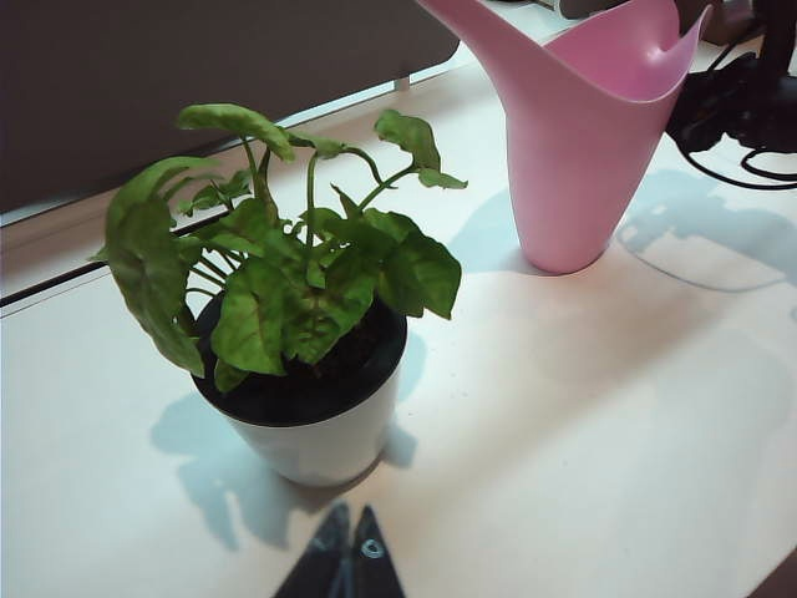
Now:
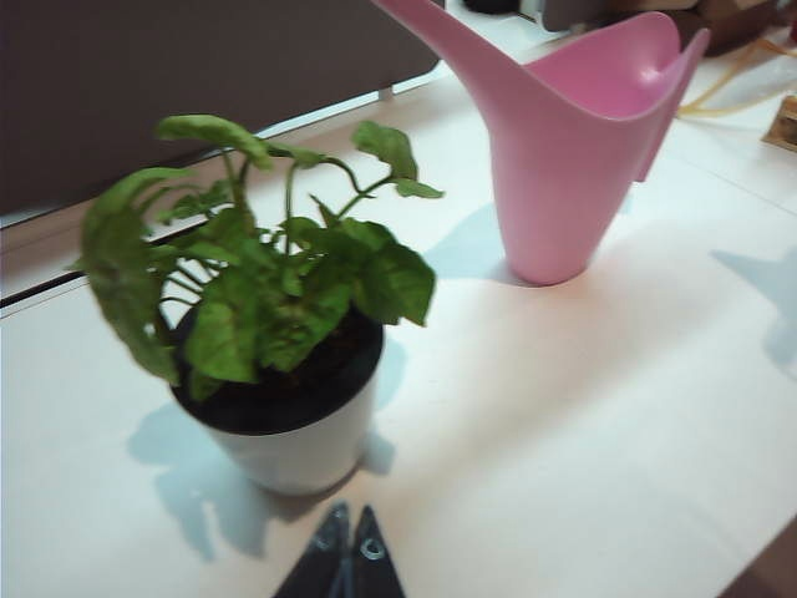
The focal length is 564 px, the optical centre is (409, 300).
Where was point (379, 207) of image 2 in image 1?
[400, 198]
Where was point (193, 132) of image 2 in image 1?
[214, 121]
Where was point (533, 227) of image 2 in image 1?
[555, 217]
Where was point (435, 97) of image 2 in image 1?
[453, 86]
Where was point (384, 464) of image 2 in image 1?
[405, 456]
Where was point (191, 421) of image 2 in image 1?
[213, 411]
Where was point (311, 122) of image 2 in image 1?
[329, 112]
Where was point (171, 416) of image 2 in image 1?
[194, 406]
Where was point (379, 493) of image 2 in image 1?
[398, 487]
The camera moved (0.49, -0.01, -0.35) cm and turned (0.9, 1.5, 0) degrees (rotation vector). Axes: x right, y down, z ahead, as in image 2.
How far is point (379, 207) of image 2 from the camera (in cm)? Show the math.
In image 1: (400, 198)
Lens distortion: small
Without the rotation = (400, 198) rotated by (-0.9, -1.5, 0) degrees = (385, 207)
Disparity in x = 385 - 379 = 6 px, too small to triangulate
Depth ≈ 65.9 cm
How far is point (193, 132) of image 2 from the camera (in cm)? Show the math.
In image 1: (214, 121)
Lens distortion: small
Without the rotation = (214, 121) rotated by (-0.9, -1.5, 0) degrees = (198, 129)
Disparity in x = 198 - 193 = 5 px, too small to triangulate
Depth ≈ 29.0 cm
